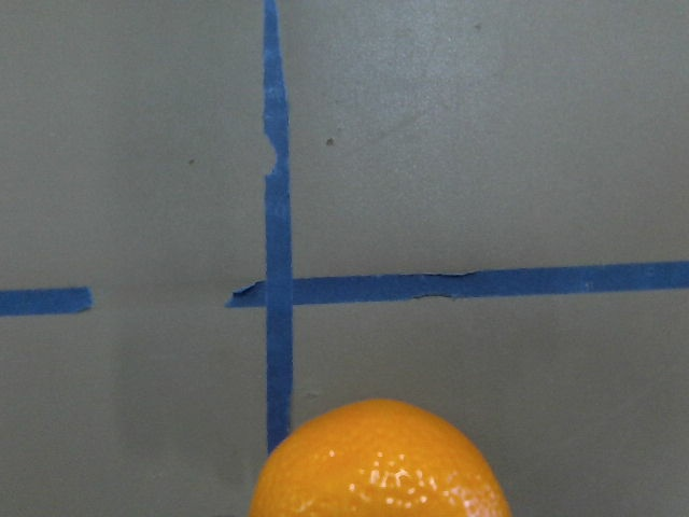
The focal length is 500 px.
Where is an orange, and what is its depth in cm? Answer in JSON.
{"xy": [374, 458], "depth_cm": 13.0}
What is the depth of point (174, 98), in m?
0.198
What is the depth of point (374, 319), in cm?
18.3
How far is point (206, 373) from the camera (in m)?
0.183
